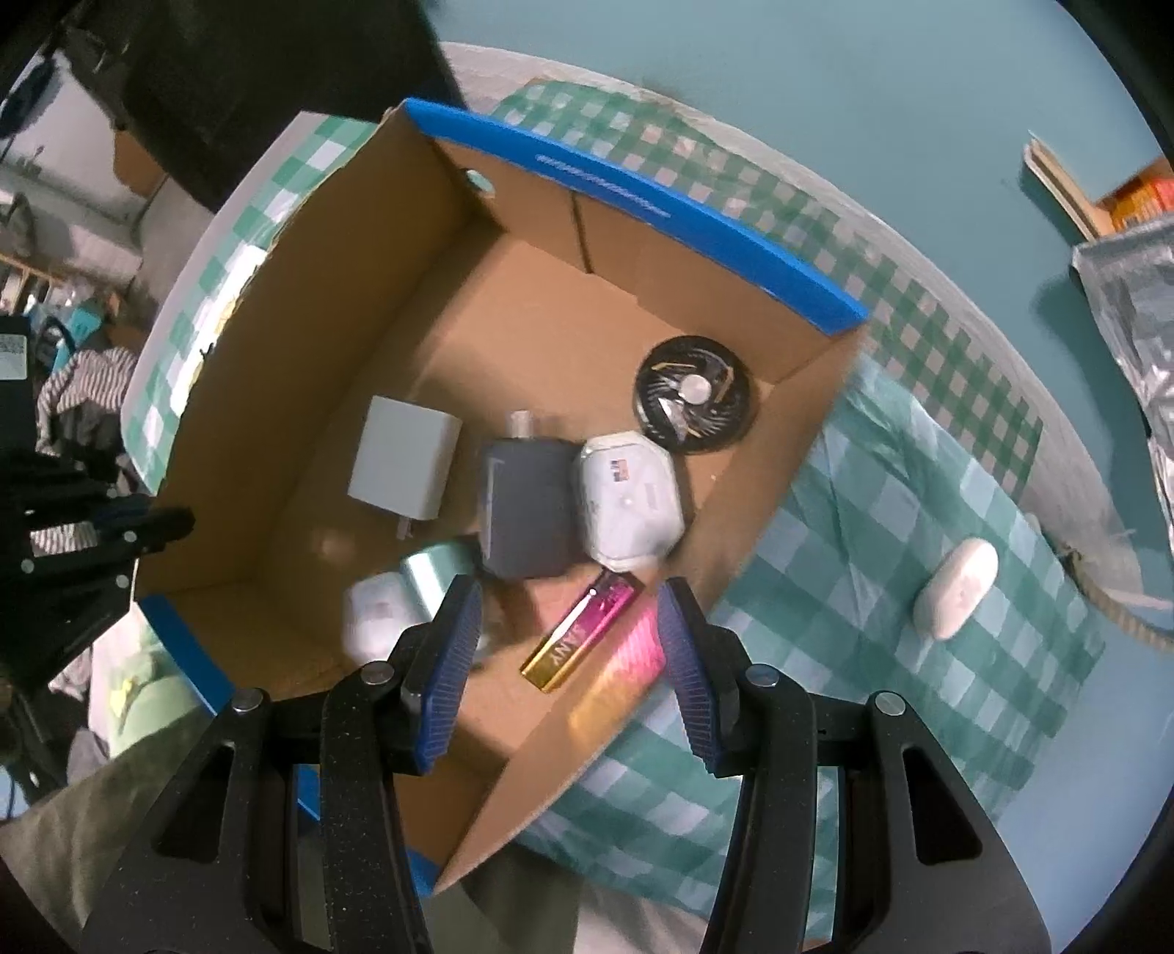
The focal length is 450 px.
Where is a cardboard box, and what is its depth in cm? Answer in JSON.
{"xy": [532, 289], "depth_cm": 25.1}
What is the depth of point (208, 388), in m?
0.160
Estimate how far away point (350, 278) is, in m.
0.207
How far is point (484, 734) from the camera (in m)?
0.242
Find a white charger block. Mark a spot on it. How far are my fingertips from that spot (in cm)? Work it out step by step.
Where the fingertips would meet: pixel (571, 599), depth ≈ 12.9 cm
White charger block: pixel (409, 442), depth ≈ 22.6 cm
Ahead = object depth - fingertip depth = 22.6 - 12.9 = 9.7 cm
Right of the fingertips ≈ -8.3 cm
Down from the fingertips ≈ -5.3 cm
Total distance = √(ahead² + right² + down²) = √(9.7² + (-8.3)² + (-5.3)²) = 13.8 cm
